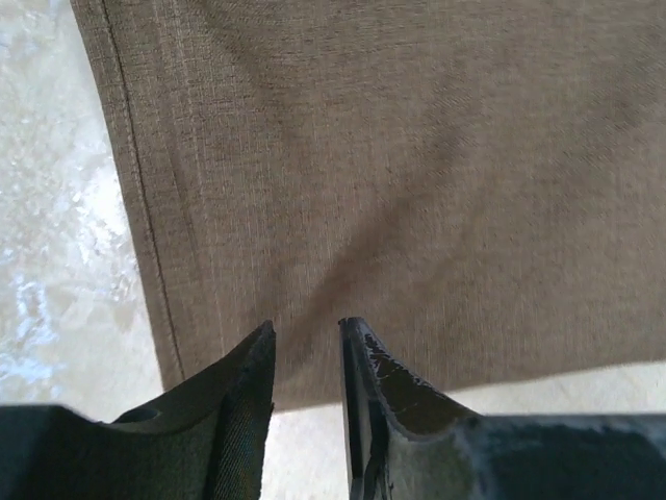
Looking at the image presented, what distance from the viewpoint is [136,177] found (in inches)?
7.54

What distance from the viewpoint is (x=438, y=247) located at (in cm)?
19.8

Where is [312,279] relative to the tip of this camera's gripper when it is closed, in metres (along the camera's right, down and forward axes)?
(-0.003, -0.013, 0.053)

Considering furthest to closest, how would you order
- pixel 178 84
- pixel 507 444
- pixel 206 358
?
pixel 206 358, pixel 178 84, pixel 507 444

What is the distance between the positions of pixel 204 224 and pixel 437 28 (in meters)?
0.13

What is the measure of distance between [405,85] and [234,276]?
0.365ft

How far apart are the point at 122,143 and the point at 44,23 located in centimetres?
5.4

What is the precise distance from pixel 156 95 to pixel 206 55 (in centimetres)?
2.6

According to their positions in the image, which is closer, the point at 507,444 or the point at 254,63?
the point at 507,444

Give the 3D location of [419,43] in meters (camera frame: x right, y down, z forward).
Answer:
(0.036, -0.086, 0.186)

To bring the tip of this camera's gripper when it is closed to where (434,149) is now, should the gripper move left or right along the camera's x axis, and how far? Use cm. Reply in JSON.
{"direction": "right", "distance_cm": 5.0}

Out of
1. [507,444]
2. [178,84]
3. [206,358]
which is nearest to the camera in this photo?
[507,444]

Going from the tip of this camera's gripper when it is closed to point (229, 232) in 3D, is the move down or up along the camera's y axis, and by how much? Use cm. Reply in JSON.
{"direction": "up", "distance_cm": 3.4}

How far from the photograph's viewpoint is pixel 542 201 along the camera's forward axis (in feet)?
0.65

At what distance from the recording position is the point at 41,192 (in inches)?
7.54

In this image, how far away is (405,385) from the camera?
9.0 cm

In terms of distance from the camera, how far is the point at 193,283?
0.20 meters

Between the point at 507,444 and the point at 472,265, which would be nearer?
the point at 507,444

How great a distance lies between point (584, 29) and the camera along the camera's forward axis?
0.18 metres

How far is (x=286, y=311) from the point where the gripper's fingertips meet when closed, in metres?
0.06

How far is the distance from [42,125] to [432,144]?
0.540ft

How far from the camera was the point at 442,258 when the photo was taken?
20.0cm

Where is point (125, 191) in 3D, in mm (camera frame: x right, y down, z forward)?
(-89, -25, 192)

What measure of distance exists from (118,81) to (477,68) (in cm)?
14.9

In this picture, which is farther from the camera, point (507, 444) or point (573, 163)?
point (573, 163)

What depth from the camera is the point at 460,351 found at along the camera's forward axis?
20.8 centimetres

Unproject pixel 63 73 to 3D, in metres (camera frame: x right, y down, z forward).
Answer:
(-0.110, -0.072, 0.183)
